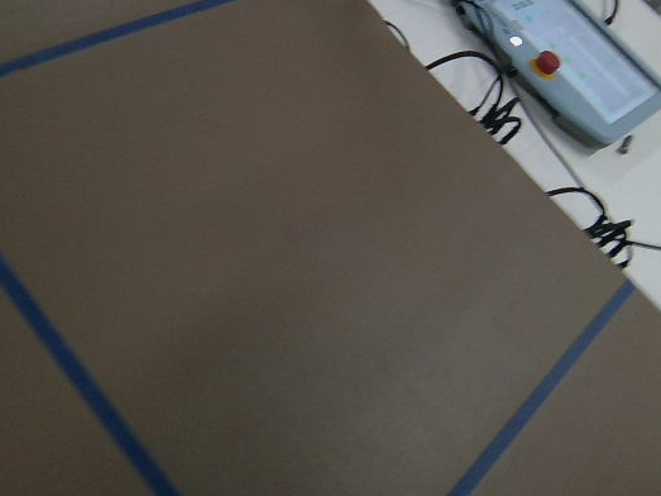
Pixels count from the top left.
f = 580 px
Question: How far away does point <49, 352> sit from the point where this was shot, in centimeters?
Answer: 31.5 cm

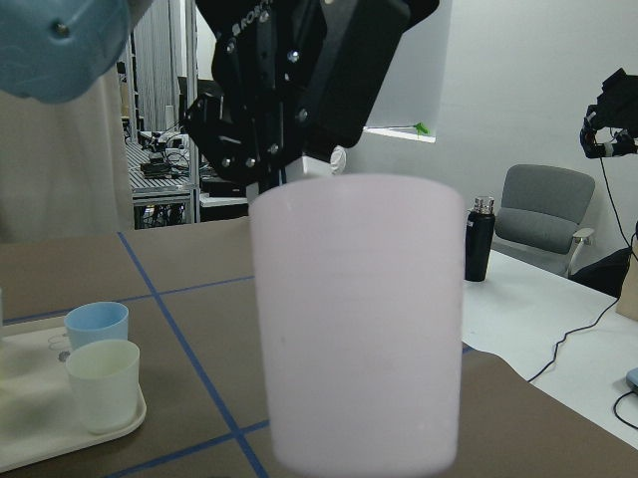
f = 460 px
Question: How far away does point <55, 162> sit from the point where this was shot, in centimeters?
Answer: 154.3 cm

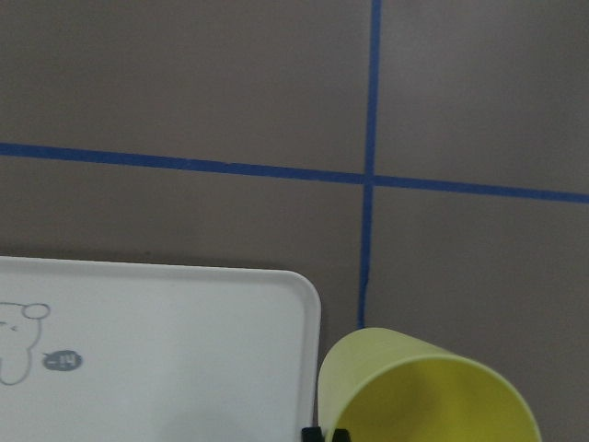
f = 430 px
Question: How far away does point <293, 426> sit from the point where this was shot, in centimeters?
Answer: 37.6 cm

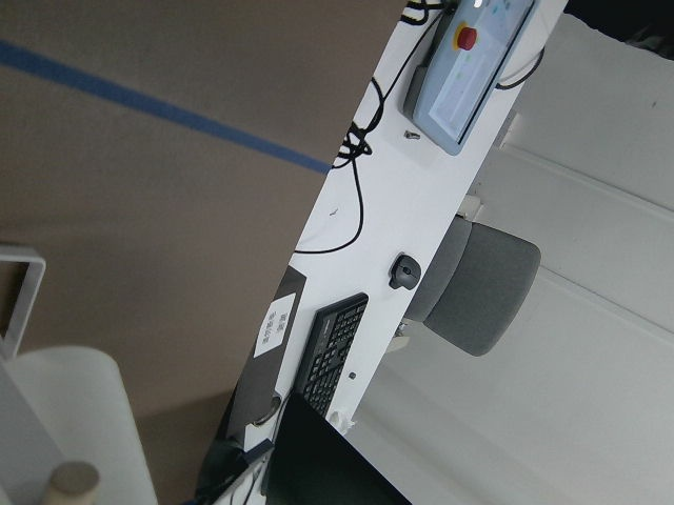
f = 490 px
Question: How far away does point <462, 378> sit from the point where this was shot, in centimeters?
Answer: 238.5 cm

